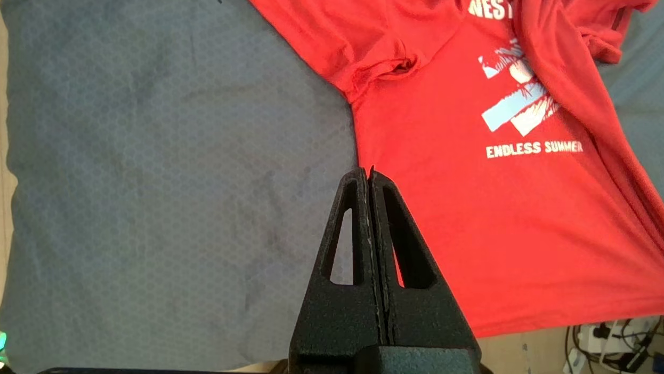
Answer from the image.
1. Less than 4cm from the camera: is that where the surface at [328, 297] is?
no
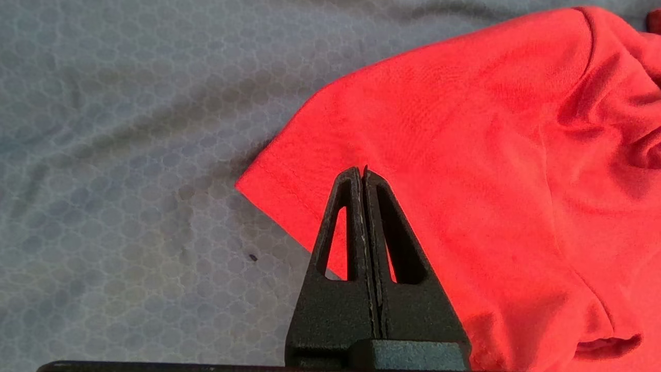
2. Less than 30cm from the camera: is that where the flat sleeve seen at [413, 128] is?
yes
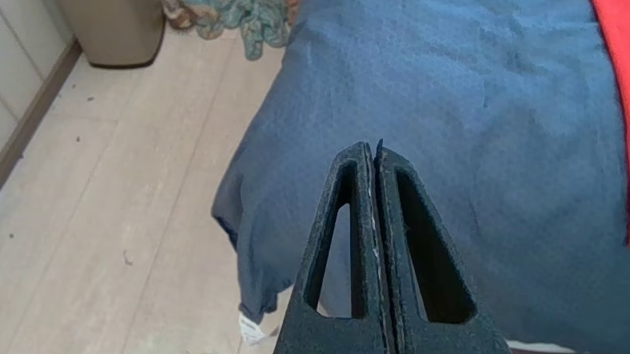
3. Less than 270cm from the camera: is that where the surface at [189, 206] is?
yes
